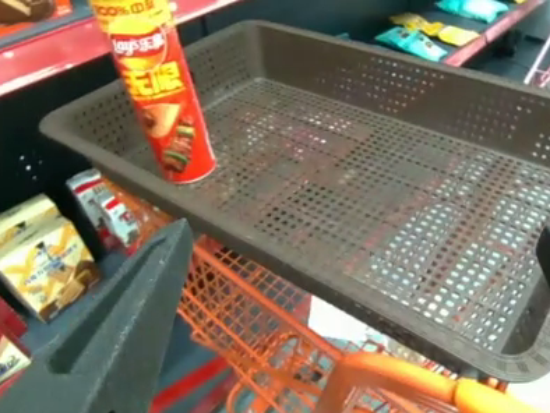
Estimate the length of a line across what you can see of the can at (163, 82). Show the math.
True size ≈ 6.0 cm
Edge pixels: (130, 96), (189, 72)
Size in pixels = √((189 − 130)² + (96 − 72)²) = 64 px
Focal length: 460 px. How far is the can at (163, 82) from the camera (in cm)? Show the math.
Distance = focal length × true size ÷ size in pixels = 460 × 6.0 ÷ 64 = 43.1 cm
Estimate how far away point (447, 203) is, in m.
0.487
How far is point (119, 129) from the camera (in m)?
0.534
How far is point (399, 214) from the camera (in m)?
0.480
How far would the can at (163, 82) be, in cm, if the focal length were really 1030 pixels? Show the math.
Distance = focal length × true size ÷ size in pixels = 1030 × 6.0 ÷ 64 = 96.6 cm
